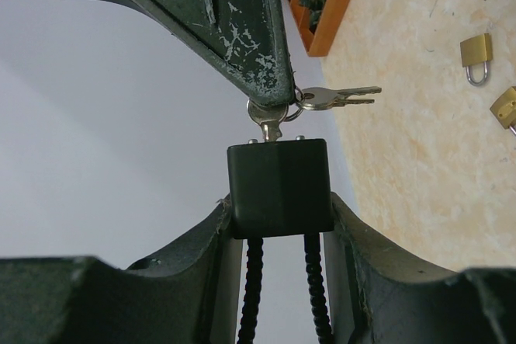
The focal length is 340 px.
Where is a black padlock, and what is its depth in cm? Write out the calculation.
Pixel: (278, 169)
Edge pixels: (230, 192), (329, 185)
Size in the image = √((329 - 230)² + (192 - 185)²) = 99 px
Physical size ≈ 3.2 cm
Depth = focal length · physical size / size in the image = 340 · 3.2 / 99 = 11.0 cm
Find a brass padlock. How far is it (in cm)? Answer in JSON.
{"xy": [513, 106], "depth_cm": 35.8}
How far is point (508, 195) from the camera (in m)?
0.388
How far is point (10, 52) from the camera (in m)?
0.692
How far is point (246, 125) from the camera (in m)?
0.777
